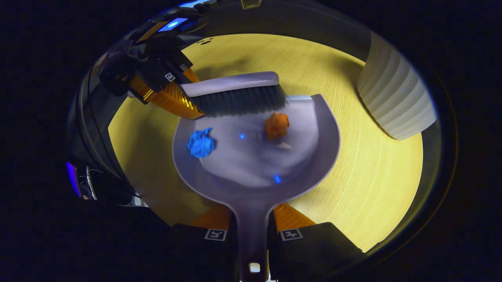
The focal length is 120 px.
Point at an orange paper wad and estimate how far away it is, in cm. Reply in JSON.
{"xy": [276, 125], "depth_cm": 15.0}
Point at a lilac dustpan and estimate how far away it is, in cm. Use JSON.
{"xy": [255, 156], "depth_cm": 15.4}
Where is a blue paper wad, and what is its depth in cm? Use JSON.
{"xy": [200, 143], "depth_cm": 16.0}
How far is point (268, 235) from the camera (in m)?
0.068
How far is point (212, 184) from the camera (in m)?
0.142
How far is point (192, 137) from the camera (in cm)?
16.4
